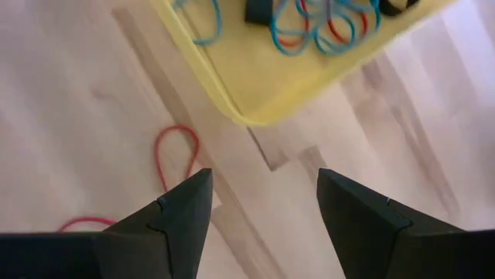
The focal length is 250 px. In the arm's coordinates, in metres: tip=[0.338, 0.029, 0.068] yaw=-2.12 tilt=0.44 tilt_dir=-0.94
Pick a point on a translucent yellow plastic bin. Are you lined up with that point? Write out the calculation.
Translucent yellow plastic bin: at (260, 82)
Where the gripper would land: (241, 169)
Error right in the image: about 0.013 m
Error up in the image: about 0.067 m
Image right, in the arm's axes = (cos(yaw), sin(yaw)) = (cos(-2.12), sin(-2.12)) = (-0.522, -0.853)
Image up, in the arm's axes = (-sin(yaw), cos(yaw)) = (0.853, -0.522)
Move = error right * image right + error up * image up = 0.013 * (-0.522, -0.853) + 0.067 * (0.853, -0.522) = (0.050, -0.046) m
Goal = tip + move = (0.338, 0.029) + (0.050, -0.046) = (0.388, -0.017) m
Length of the move = sqrt(0.050^2 + (-0.046)^2) = 0.068 m
Lined up (within 0.02 m)? 0.068 >= 0.02, so no
